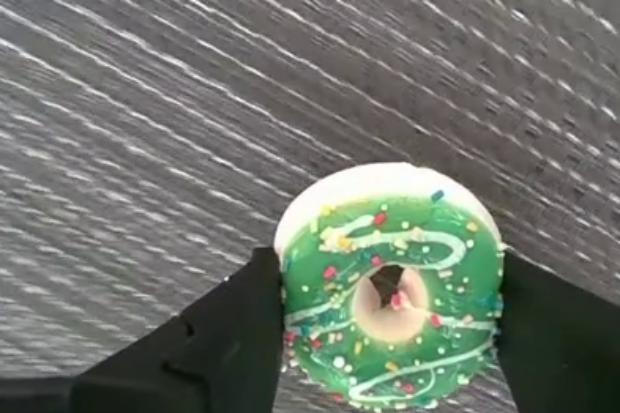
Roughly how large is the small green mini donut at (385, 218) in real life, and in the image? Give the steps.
Actual size ≈ 4.7 cm
Opposite edges: (389, 163), (389, 409)
Size in the image = 409 - 163 = 246 px
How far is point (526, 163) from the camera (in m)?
0.104
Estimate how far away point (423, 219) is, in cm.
8.9
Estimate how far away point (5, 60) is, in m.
0.106
